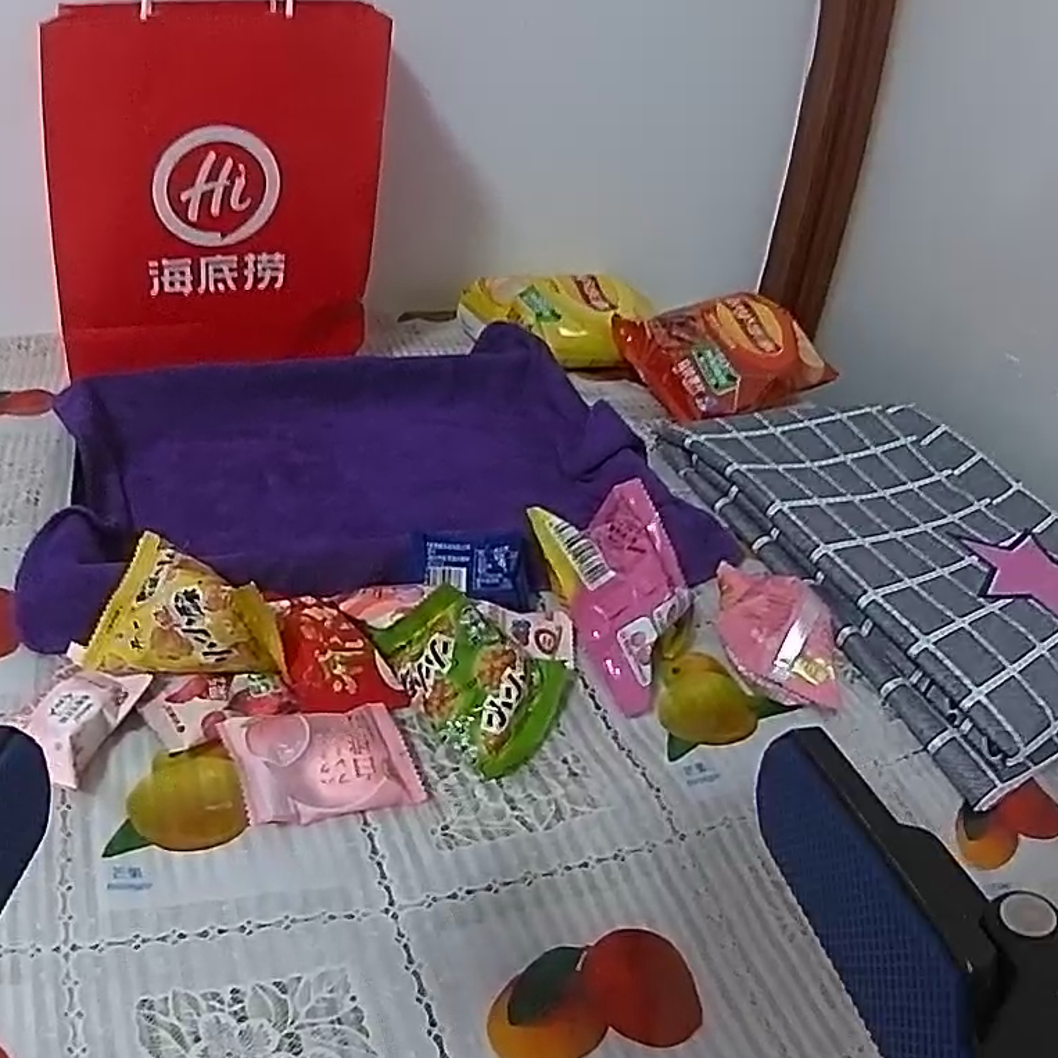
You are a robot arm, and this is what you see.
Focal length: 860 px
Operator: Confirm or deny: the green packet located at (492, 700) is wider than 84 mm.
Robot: No
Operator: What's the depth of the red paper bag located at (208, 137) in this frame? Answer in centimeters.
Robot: 50.5 cm or so.
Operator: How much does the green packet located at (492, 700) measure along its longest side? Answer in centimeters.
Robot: Around 8.2 cm, longest side.
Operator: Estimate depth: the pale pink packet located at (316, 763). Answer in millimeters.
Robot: Roughly 330 mm from the viewpoint.
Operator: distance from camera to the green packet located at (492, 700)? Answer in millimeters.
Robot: Roughly 356 mm from the viewpoint.
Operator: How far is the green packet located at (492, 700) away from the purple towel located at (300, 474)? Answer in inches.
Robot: Straight line: 8.5 in.
